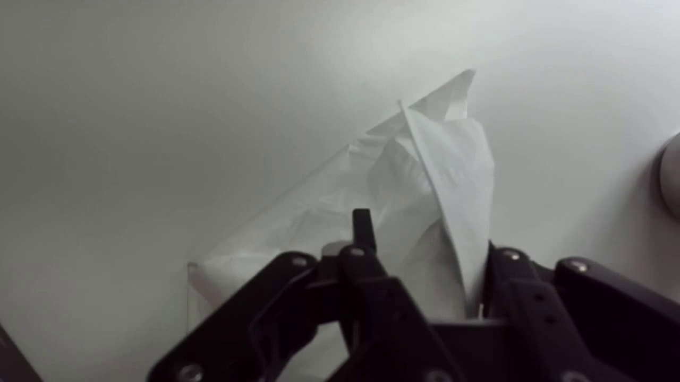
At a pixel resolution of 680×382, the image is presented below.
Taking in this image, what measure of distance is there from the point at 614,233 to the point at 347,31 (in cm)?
27.1

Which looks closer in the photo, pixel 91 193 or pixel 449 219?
pixel 449 219

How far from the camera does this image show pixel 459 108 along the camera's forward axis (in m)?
0.303

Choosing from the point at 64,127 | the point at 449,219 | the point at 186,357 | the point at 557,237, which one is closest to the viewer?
the point at 186,357

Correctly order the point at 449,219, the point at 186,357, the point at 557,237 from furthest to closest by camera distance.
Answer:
the point at 557,237, the point at 449,219, the point at 186,357

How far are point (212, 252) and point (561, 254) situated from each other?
273mm

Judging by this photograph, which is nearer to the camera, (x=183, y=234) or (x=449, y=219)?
(x=449, y=219)

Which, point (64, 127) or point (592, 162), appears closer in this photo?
point (64, 127)

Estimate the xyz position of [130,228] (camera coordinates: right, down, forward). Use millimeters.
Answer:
(-151, 25, 279)

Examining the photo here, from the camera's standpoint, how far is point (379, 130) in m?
0.298

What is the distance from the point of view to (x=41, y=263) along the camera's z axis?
0.272 m

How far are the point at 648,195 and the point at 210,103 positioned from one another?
1.181ft

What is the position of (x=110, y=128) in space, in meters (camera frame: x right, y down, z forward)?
(-0.166, -0.046, 0.280)

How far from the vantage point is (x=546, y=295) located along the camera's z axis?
9.8 cm

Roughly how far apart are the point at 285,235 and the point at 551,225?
0.696 feet

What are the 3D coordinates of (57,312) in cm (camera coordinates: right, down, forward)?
(-19.8, 8.4, 27.3)

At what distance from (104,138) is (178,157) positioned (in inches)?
2.07

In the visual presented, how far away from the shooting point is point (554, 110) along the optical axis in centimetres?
31.8

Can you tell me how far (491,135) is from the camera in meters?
0.311

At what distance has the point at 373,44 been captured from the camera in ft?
0.994

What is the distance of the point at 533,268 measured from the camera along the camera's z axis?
12.1 centimetres

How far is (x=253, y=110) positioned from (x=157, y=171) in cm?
8.2

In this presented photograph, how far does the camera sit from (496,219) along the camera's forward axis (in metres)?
0.309
